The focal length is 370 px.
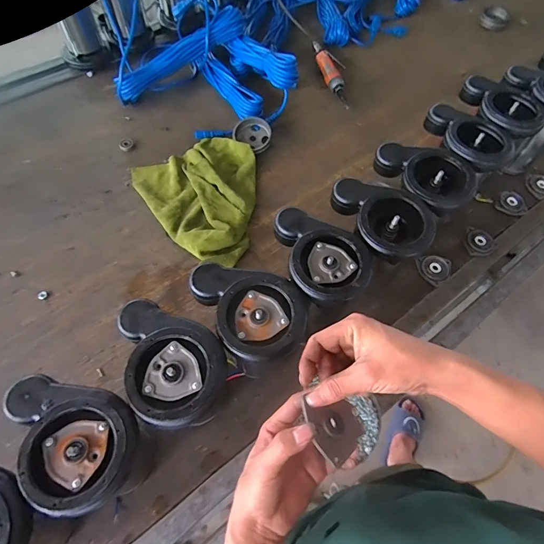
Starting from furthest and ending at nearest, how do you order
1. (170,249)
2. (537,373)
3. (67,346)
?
(537,373) → (170,249) → (67,346)

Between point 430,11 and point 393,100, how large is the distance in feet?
1.70

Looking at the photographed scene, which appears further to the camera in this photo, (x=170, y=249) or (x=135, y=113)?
(x=135, y=113)

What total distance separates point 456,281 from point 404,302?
12.0 cm

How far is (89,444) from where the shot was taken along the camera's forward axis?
0.40 metres

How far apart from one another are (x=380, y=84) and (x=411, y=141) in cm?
22.8

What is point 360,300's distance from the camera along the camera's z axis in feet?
2.28

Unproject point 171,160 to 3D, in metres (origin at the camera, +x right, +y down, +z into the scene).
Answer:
(-0.228, -0.253, 0.835)

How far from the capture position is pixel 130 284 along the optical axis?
698 mm

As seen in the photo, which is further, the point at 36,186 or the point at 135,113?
the point at 135,113

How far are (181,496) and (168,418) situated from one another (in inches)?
8.15

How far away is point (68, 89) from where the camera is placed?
954mm

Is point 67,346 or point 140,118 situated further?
point 140,118

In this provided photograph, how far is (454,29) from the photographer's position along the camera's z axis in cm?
115.4

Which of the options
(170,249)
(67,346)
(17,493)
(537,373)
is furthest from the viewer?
(537,373)

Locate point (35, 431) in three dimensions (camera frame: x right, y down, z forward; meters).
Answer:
(-0.258, 0.175, 0.401)

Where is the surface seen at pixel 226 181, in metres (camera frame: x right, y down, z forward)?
(-0.097, -0.194, 0.793)

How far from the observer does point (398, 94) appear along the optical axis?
98.6cm

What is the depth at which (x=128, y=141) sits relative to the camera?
0.87 metres

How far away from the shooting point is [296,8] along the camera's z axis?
1.14 meters

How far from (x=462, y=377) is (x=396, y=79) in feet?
3.15

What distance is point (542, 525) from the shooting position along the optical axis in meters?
0.28

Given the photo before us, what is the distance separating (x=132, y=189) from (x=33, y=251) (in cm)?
23.0
